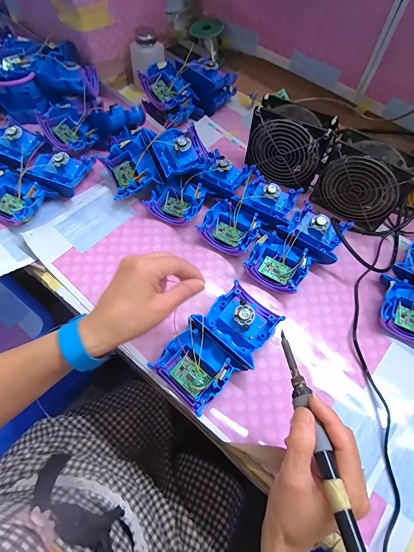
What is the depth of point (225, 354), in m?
0.354
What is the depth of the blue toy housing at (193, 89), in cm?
57.3
